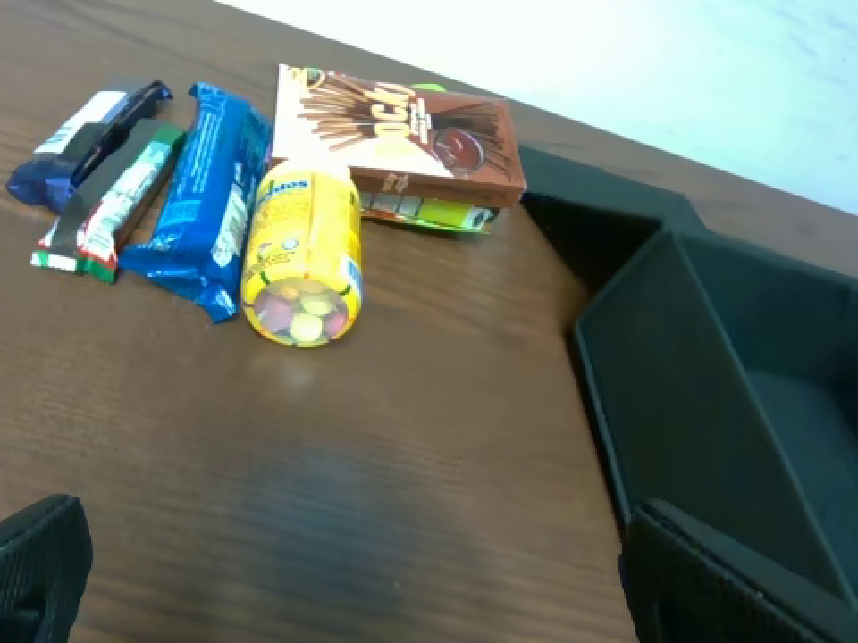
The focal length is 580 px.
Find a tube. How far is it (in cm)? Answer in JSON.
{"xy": [299, 268], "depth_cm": 25.4}
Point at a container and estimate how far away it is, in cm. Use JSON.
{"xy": [776, 358], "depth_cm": 36.0}
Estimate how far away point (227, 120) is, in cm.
33.5
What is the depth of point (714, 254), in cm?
30.0
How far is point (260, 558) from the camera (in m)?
0.219
